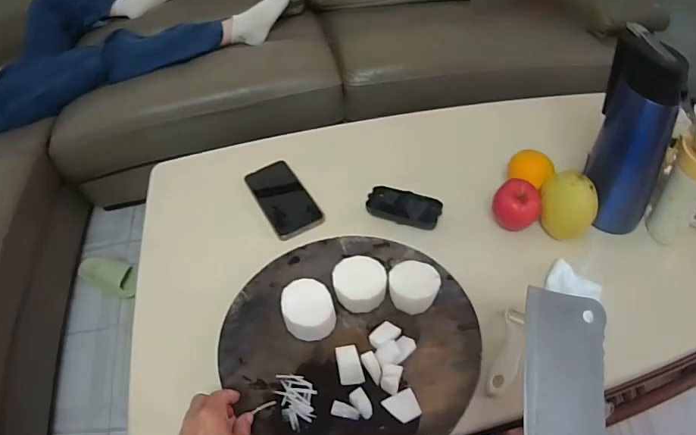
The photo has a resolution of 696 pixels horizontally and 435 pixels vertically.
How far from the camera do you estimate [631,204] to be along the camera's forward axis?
62.2 cm

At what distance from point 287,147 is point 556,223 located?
0.465 metres

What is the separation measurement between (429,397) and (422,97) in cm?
86.6

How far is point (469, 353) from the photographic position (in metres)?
0.515

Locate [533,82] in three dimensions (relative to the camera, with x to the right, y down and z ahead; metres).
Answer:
(0.506, -0.372, 1.162)

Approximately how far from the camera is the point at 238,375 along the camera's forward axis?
1.660 ft

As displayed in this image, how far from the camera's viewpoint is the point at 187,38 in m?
1.203

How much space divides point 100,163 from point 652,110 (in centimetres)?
118.7

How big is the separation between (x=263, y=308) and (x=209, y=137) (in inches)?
25.86

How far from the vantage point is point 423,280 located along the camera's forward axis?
53.6 centimetres

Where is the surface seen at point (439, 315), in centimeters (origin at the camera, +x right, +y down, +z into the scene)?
(11.2, 11.8, 55.5)

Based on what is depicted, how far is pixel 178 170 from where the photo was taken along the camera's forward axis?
80.6 centimetres

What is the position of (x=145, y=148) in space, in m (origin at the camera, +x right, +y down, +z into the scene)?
(-0.498, -0.180, 1.077)

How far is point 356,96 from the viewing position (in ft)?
3.811

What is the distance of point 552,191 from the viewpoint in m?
0.636

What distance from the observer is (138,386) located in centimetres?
54.1
